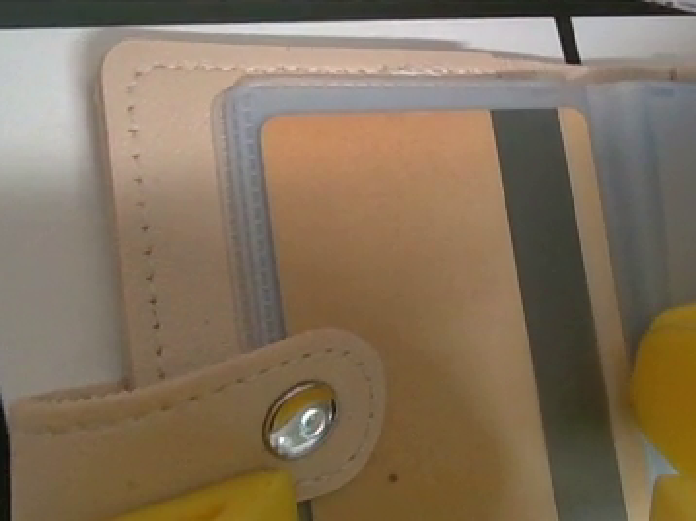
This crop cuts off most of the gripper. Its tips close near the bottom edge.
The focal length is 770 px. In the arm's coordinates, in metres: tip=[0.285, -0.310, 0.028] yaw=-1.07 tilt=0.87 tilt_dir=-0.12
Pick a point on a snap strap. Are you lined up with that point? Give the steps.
Snap strap: pixel (302, 420)
Spot straight below the gripper: (419, 498)
Error right in the picture ≈ -0.018 m
Error up in the picture ≈ 0.010 m
Picture right, in the arm's axes = (cos(yaw), sin(yaw)) = (cos(-1.07), sin(-1.07)) = (0.480, -0.877)
Picture up, in the arm's axes = (-sin(yaw), cos(yaw)) = (0.877, 0.480)
Move = error right × picture right + error up × picture up = -0.018 × (0.480, -0.877) + 0.010 × (0.877, 0.480) = (0.000, 0.021) m
New position = tip + move = (0.285, -0.310) + (0.000, 0.021) = (0.285, -0.289) m
Distance to move = √(0.000² + 0.021²) = 0.021 m
Lined up (within 0.02 m)? 0.021 ≥ 0.02, so no
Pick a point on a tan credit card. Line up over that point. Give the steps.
Tan credit card: pixel (409, 323)
Spot straight below the gripper: (419, 498)
Error right in the picture ≈ -0.002 m
Error up in the picture ≈ 0.024 m
Picture right, in the arm's axes = (cos(yaw), sin(yaw)) = (cos(-1.07), sin(-1.07)) = (0.480, -0.877)
Picture up, in the arm's axes = (-sin(yaw), cos(yaw)) = (0.877, 0.480)
Move = error right × picture right + error up × picture up = -0.002 × (0.480, -0.877) + 0.024 × (0.877, 0.480) = (0.020, 0.013) m
New position = tip + move = (0.285, -0.310) + (0.020, 0.013) = (0.305, -0.297) m
Distance to move = √(0.020² + 0.013²) = 0.024 m
Lined up to begin with (within 0.02 m)? 0.024 ≥ 0.02, so no
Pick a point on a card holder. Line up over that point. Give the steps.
Card holder: pixel (168, 187)
Spot straight below the gripper: (419, 498)
Error right in the picture ≈ -0.036 m
Error up in the picture ≈ 0.039 m
Picture right, in the arm's axes = (cos(yaw), sin(yaw)) = (cos(-1.07), sin(-1.07)) = (0.480, -0.877)
Picture up, in the arm's axes = (-sin(yaw), cos(yaw)) = (0.877, 0.480)
Move = error right × picture right + error up × picture up = -0.036 × (0.480, -0.877) + 0.039 × (0.877, 0.480) = (0.017, 0.050) m
New position = tip + move = (0.285, -0.310) + (0.017, 0.050) = (0.302, -0.260) m
Distance to move = √(0.017² + 0.050²) = 0.053 m
Lined up to begin with (within 0.02 m)? 0.053 ≥ 0.02, so no
